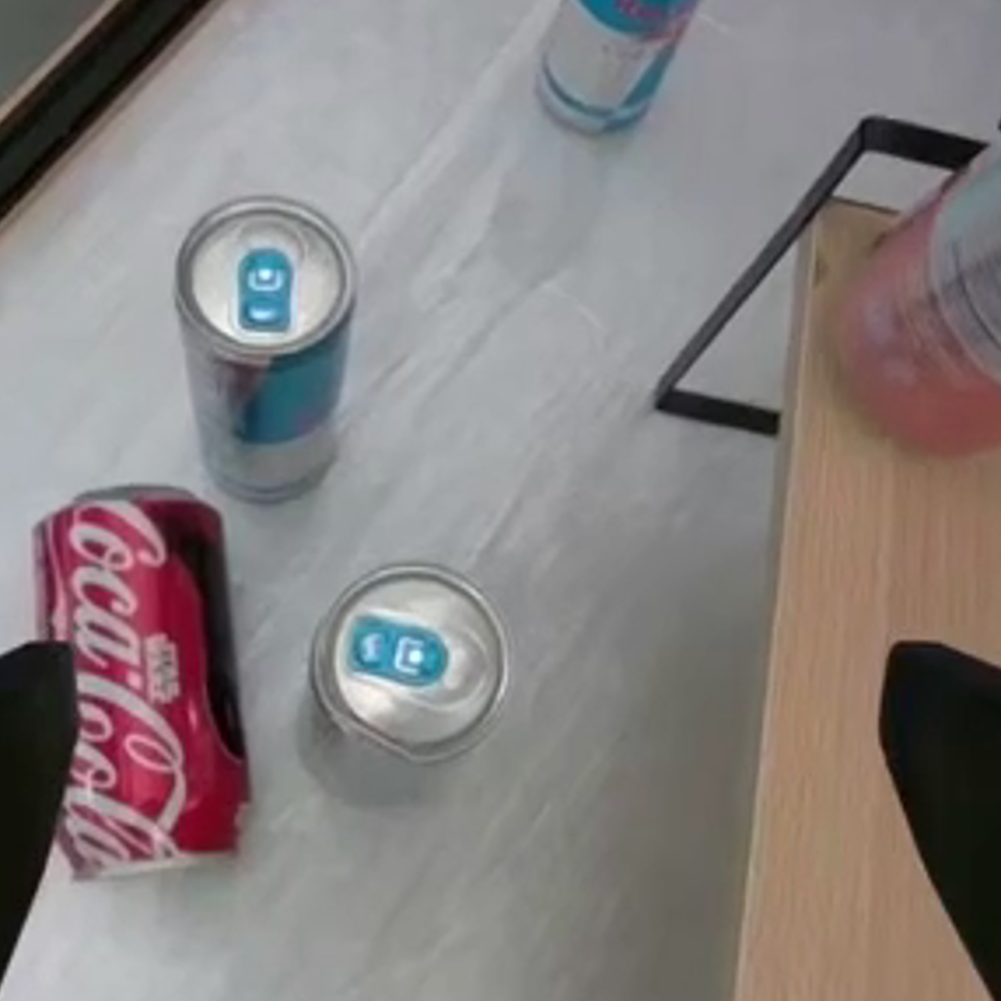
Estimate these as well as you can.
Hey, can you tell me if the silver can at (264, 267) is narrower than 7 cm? Yes.
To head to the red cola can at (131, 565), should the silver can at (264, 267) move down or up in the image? Down.
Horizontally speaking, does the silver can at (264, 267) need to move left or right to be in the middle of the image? Right.
